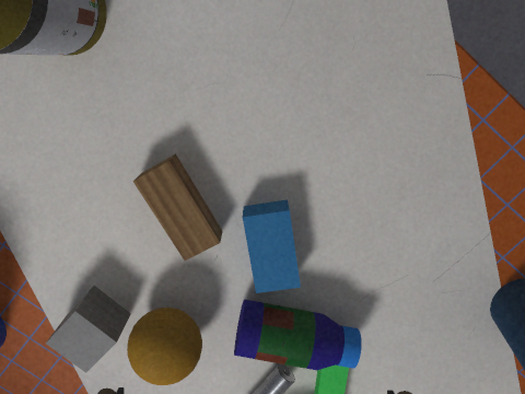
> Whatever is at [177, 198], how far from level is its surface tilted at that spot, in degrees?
0
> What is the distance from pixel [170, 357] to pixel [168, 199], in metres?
0.112
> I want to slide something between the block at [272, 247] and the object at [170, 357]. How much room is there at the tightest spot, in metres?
0.054
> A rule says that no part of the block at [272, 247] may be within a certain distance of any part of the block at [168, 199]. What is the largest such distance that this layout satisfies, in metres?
0.019
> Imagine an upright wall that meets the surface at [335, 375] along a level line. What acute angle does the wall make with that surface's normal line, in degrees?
0
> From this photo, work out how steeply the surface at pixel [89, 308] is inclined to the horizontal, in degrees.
90
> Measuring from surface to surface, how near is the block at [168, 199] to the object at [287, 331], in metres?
0.052
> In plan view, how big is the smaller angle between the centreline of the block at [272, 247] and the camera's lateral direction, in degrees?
81
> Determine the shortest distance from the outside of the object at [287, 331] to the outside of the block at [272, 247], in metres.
0.012
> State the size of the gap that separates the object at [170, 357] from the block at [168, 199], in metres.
0.043
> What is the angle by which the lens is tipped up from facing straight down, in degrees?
18
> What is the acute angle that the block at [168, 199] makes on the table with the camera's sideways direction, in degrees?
62
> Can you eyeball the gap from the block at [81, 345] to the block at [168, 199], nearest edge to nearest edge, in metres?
0.079
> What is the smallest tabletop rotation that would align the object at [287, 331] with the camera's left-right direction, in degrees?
12
